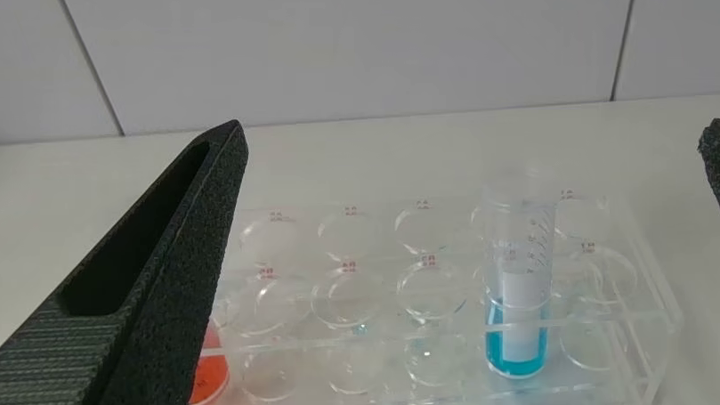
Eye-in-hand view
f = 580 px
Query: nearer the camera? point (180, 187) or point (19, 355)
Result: Point (19, 355)
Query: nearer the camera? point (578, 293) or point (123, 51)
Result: Point (578, 293)
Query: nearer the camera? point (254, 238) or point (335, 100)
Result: Point (254, 238)
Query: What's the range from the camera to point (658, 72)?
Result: Around 442 mm
